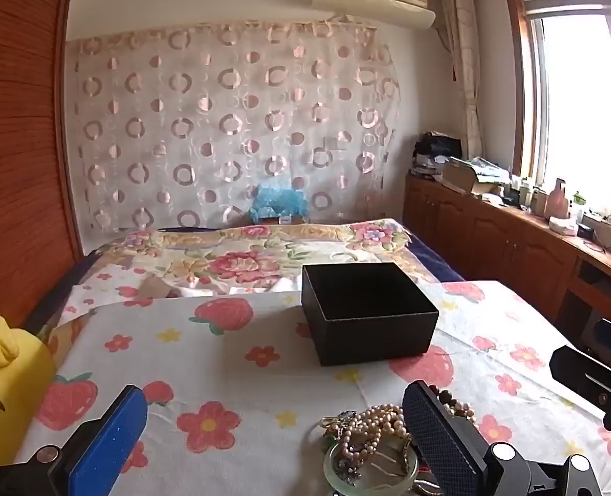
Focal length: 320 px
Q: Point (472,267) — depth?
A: Around 1688 mm.
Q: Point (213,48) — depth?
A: Around 1763 mm.
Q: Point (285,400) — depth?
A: Around 265 mm.
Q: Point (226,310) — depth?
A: Around 402 mm.
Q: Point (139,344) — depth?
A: Around 322 mm.
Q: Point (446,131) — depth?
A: Around 2271 mm.
